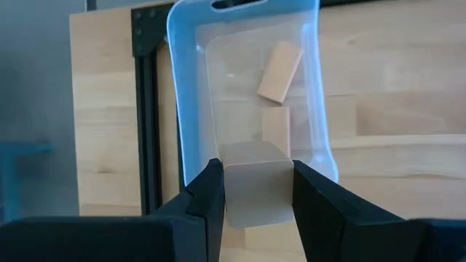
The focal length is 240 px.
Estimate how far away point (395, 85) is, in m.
0.263
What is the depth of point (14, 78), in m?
1.207
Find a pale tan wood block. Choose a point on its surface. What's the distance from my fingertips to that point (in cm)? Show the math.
Where the fingertips would meet: pixel (256, 175), depth ≈ 11.0 cm
Pale tan wood block: pixel (287, 53), depth ≈ 28.7 cm
Ahead = object depth - fingertip depth = 28.7 - 11.0 = 17.7 cm
Right of the fingertips ≈ 5.4 cm
Down from the fingertips ≈ -11.8 cm
Straight-line distance = √(ahead² + right² + down²) = √(17.7² + 5.4² + (-11.8)²) = 21.9 cm
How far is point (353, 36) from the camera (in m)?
0.272
